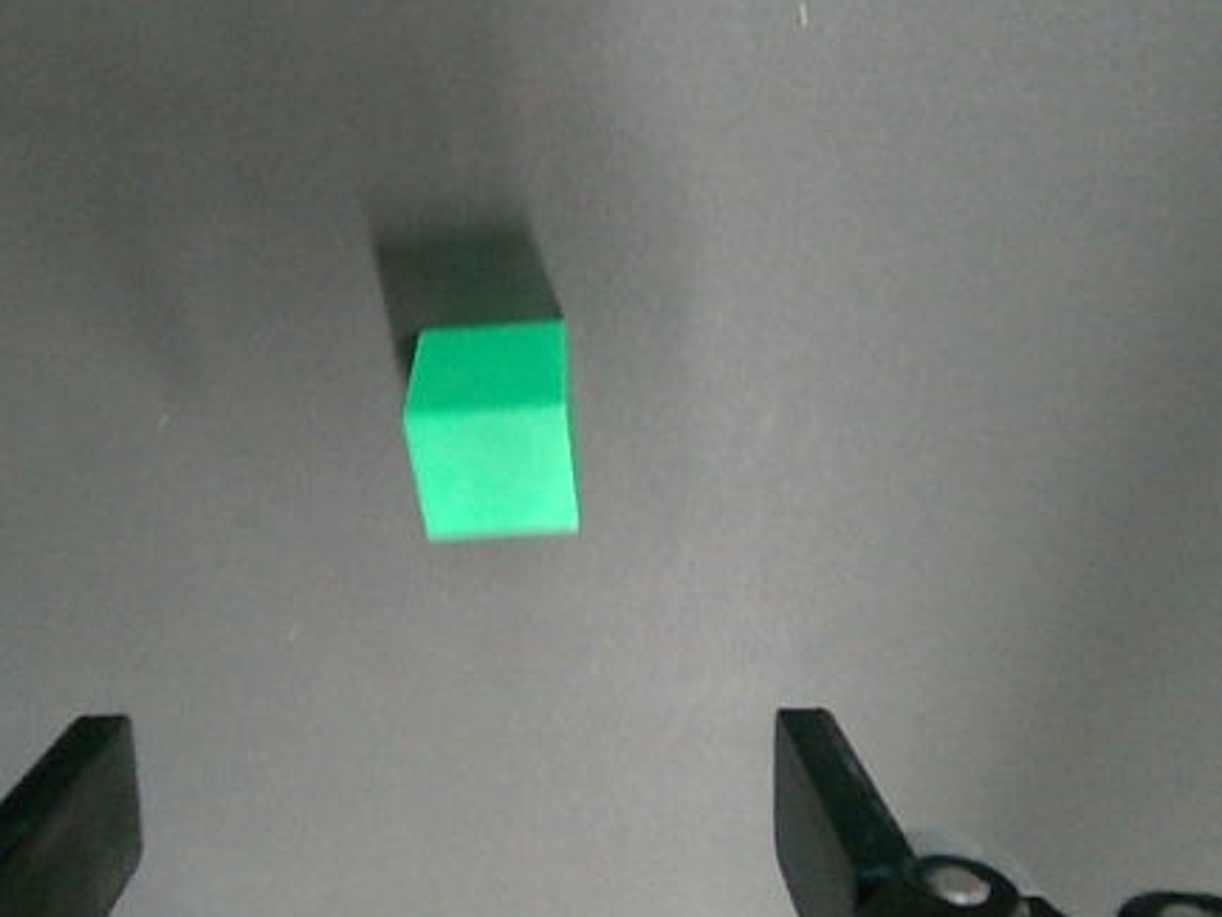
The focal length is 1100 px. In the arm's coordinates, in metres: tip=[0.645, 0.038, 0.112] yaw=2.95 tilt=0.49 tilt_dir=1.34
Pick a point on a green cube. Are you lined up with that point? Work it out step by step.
Green cube: at (492, 444)
Spot straight below the gripper: (483, 444)
Offset right in the picture ≈ 0.002 m
Offset up in the picture ≈ 0.000 m
Picture right, in the arm's axes = (cos(yaw), sin(yaw)) = (cos(2.95), sin(2.95)) = (-0.982, 0.190)
Picture up, in the arm's axes = (-sin(yaw), cos(yaw)) = (-0.190, -0.982)
Move = offset right × picture right + offset up × picture up = 0.002 × (-0.982, 0.190) + 0.000 × (-0.190, -0.982) = (-0.002, 0.000) m
Target = tip + move = (0.645, 0.038) + (-0.002, 0.000) = (0.643, 0.038) m
Distance to move = √((-0.002)² + 0.000²) = 0.002 m
Lined up (within 0.02 m)? 0.002 < 0.02, so yes
